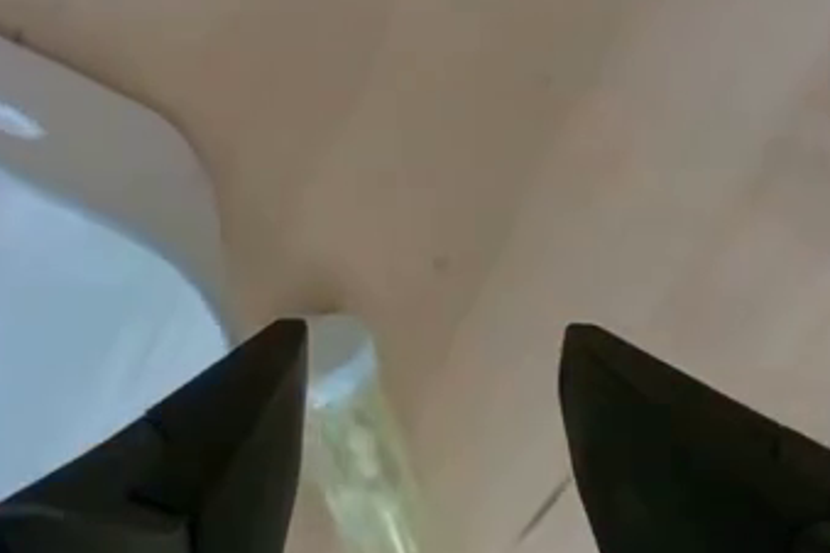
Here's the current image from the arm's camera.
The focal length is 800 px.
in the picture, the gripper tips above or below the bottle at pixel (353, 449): above
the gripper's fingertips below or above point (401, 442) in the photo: above
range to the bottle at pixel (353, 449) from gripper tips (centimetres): 10.0
